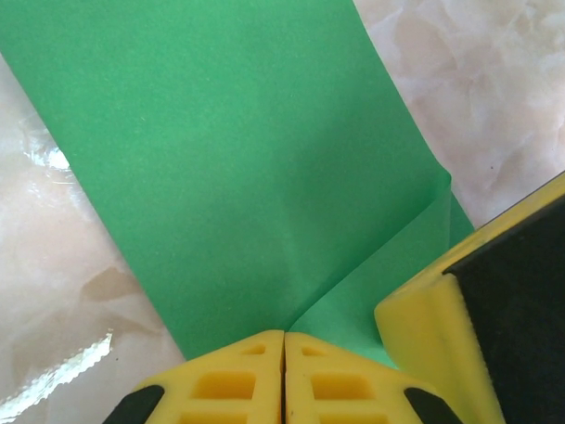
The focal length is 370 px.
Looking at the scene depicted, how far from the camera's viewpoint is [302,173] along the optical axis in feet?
0.34

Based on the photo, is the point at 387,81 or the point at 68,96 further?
the point at 387,81

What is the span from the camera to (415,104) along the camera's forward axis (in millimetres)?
120

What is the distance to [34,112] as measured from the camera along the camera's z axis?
0.287ft

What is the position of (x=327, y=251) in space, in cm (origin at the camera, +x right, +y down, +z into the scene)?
(1.2, 1.1, 10.1)

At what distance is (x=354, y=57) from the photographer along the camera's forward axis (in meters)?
0.12

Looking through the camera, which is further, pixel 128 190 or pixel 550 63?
pixel 550 63

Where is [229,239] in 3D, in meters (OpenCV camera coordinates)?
(-0.014, 0.007, 0.094)

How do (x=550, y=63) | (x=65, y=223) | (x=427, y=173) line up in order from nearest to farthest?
(x=65, y=223)
(x=427, y=173)
(x=550, y=63)

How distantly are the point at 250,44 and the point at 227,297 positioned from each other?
72mm

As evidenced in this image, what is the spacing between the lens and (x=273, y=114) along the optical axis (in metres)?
0.10

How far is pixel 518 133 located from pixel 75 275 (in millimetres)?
147

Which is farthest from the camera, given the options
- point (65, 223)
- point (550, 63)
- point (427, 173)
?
point (550, 63)

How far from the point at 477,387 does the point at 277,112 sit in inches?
3.14

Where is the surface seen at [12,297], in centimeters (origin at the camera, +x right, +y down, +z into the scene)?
(-6.0, 1.9, 8.0)

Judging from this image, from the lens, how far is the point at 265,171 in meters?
0.10

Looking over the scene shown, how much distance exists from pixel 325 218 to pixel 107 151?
5.9cm

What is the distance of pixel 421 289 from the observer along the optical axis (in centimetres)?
7.2

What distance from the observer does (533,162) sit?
13.0cm

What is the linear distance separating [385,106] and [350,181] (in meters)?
0.03

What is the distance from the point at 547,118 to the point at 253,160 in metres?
0.12

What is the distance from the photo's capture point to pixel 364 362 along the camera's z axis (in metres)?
0.07

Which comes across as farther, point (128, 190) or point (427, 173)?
point (427, 173)
